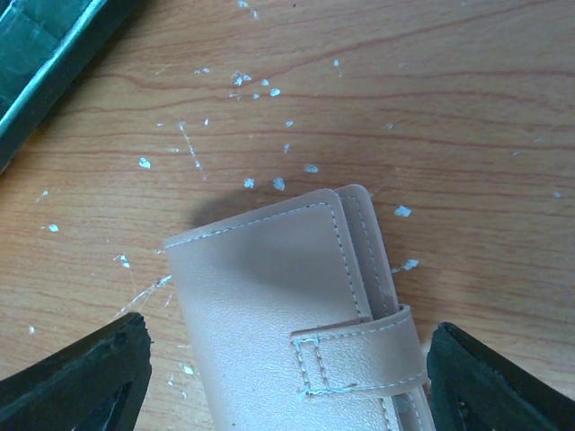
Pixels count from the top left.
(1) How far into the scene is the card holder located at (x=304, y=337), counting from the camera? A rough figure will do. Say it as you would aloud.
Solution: eleven centimetres
